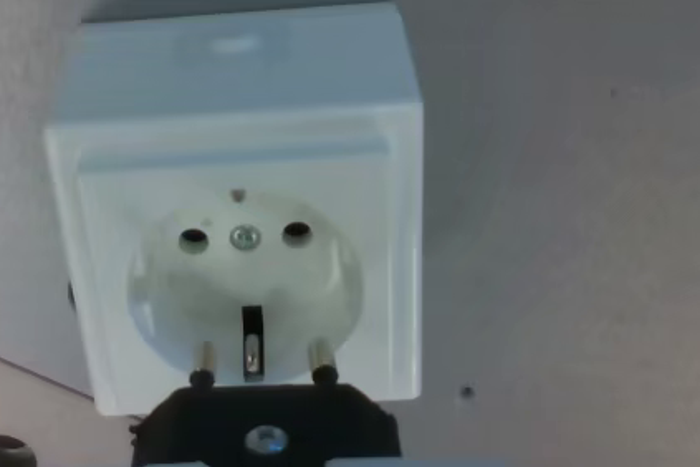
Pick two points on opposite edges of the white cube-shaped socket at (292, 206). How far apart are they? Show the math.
Actual size ≈ 5.9 cm
Opposite edges: (61, 219), (421, 199)
Size in pixels = √((421 − 61)² + (219 − 199)²) = 361 px
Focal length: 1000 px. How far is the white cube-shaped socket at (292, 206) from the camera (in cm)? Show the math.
Distance from the camera = focal length × actual size / size in pixels = 1000 × 5.9 / 361 = 16.3 cm
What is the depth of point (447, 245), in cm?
22.2
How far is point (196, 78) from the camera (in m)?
0.17
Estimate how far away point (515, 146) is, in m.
0.21
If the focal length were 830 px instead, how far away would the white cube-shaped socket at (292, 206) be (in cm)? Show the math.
Distance from the camera = focal length × actual size / size in pixels = 830 × 5.9 / 361 = 13.6 cm
